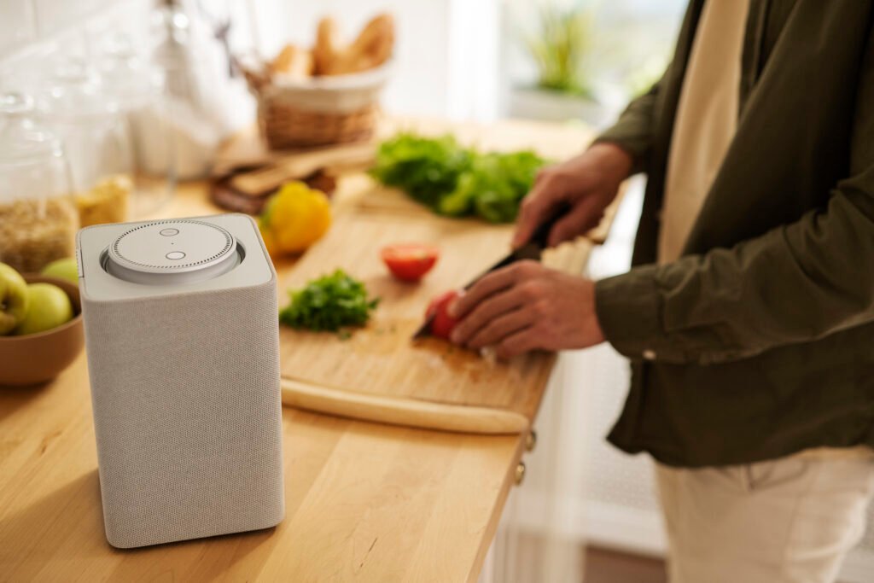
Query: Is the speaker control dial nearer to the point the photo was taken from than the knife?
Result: yes
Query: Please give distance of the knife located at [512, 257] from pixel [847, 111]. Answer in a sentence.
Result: The distance separating the knife located at [512, 257] and pixel [847, 111] is roughly 0.39 m.
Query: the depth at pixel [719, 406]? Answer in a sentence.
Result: Pixel [719, 406] has a depth from the camera of 1.54 m.
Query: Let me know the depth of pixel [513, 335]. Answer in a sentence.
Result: Measured from the camera, pixel [513, 335] is 1.47 m away.
